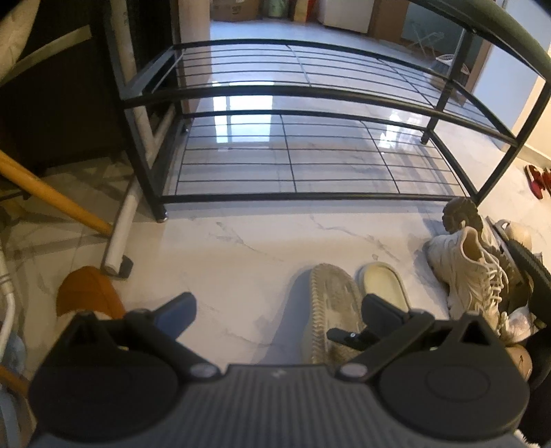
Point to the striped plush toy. I can't find the striped plush toy in this picture.
Between the black shoe rack at column 310, row 196 and the point at column 196, row 52, what's the distance? About 601 mm, straight-line.
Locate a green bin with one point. I don't see a green bin.
In this image, which is closer: the dark shoe at column 461, row 214 or the point at column 374, row 307? The point at column 374, row 307 sits closer.
How far is the point at column 242, row 153 to the point at column 358, row 41? It comes to 2003 mm.
